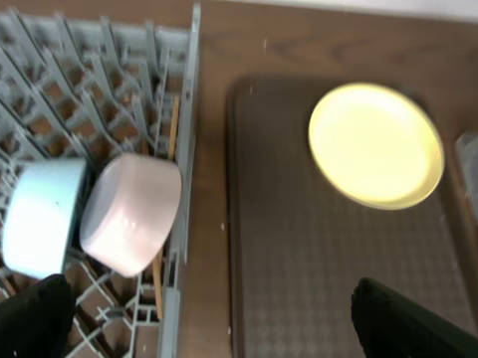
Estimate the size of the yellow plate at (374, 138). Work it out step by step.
True span ≈ 18.7 cm
Edges: (325, 95), (427, 196)
Apparent span = √((427 - 325)² + (196 - 95)²) = 144 px
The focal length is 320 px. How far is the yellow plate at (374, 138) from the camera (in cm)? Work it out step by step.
Depth = focal length × true span / apparent span = 320 × 18.7 / 144 = 41.6 cm
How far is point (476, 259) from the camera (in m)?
0.40
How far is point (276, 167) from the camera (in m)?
0.43
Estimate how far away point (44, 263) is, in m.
0.25
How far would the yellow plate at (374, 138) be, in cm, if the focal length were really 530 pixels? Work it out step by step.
Depth = focal length × true span / apparent span = 530 × 18.7 / 144 = 68.8 cm
